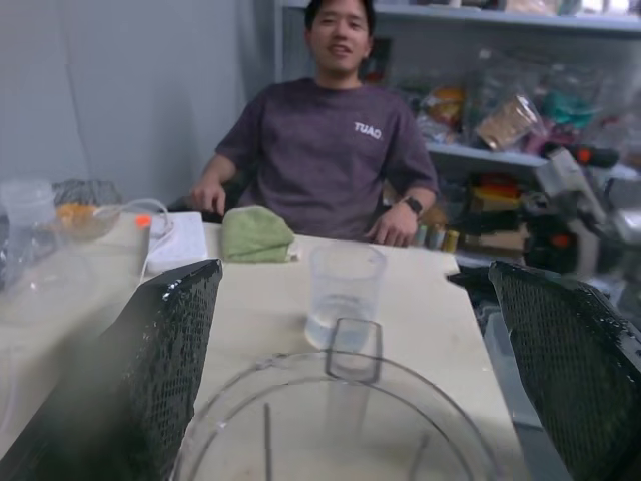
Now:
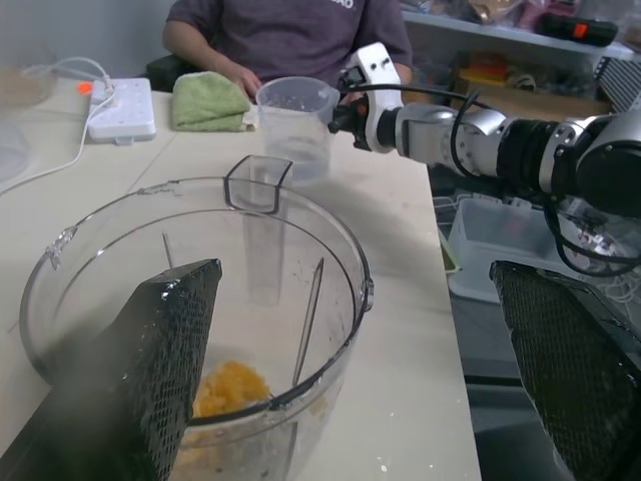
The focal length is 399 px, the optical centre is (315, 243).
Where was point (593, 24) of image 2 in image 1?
[594, 151]
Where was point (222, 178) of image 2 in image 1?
[325, 351]
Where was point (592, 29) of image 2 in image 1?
[594, 155]
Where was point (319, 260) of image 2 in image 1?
[422, 434]
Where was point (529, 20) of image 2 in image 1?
[534, 147]
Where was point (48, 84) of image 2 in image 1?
[112, 219]
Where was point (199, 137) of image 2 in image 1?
[248, 268]
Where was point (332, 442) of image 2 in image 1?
out of view
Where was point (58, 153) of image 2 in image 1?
[119, 286]
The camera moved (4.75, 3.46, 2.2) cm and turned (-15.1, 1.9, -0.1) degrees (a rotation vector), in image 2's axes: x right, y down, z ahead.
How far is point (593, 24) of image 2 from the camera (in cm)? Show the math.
In image 1: (594, 151)
Lens distortion: too large to triangulate
Depth by eye ≈ 130.3 cm
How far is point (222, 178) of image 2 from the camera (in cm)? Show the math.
In image 1: (325, 351)
Lens distortion: small
Corrected for the turn = (325, 351) rotated by (15.1, -1.9, 0.1) degrees = (311, 243)
Disparity in x = 311 - 222 = 89 px
Pixels from centre = 311 - 315 = -4 px
Depth = (focal length × move right - pixels from centre × move ahead) / disparity = (399 × 4.75 - (-4) × 2.2) / 89 = (1895.25 - (-8.8)) / 89 = 1904.05 / 89 = 21.4 cm
